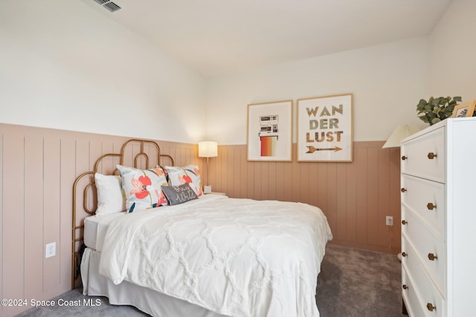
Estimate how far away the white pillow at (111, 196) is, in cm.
202.0
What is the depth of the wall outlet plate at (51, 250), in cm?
183.3
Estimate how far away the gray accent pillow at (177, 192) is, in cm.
231.6
